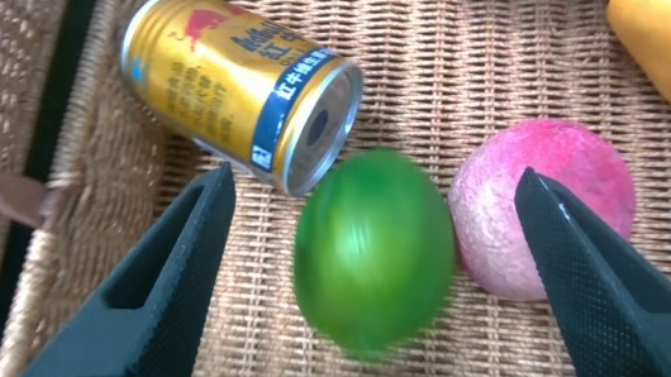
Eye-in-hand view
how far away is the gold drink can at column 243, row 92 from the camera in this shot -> It's 16.4 centimeters away.
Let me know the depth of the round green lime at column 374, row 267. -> That's 13.5 centimeters.
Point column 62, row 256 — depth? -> Roughly 16.0 centimeters from the viewpoint.
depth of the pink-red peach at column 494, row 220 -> Maybe 14.3 centimeters.
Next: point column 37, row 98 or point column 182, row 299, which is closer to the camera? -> Should be point column 182, row 299.
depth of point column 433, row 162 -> 21.3 centimeters.
